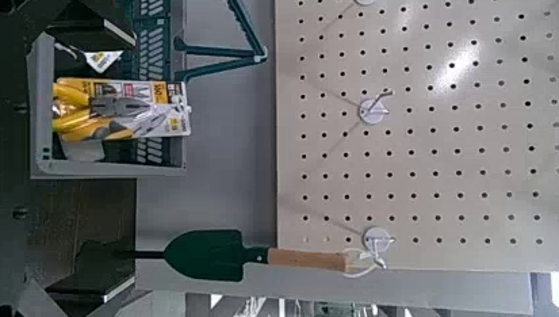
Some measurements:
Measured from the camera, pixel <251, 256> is 330 mm away.
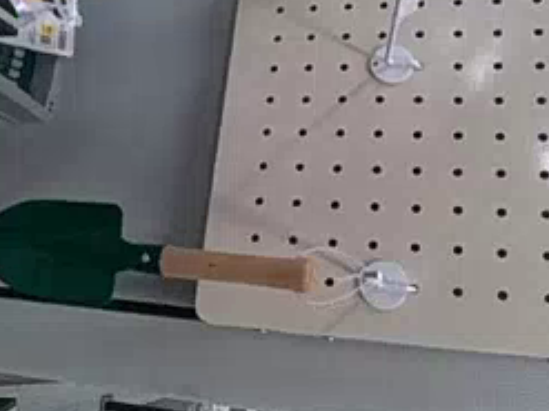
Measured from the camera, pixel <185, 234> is 413 mm away.
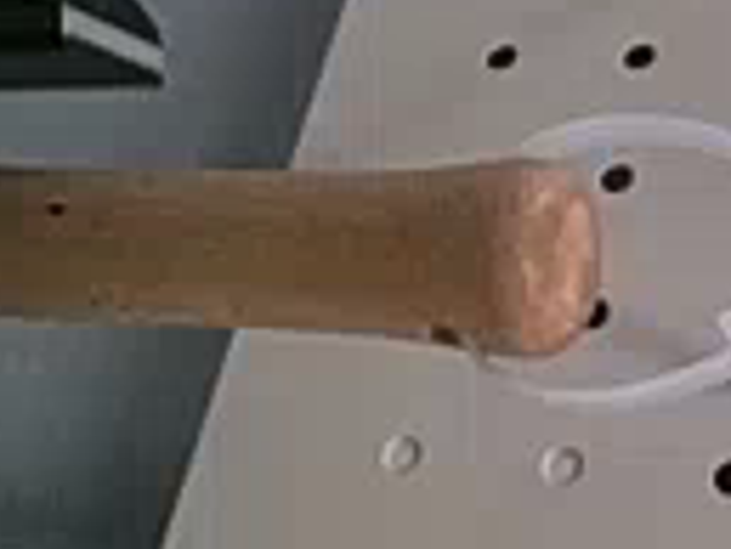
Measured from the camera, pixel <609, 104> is 238 mm away.
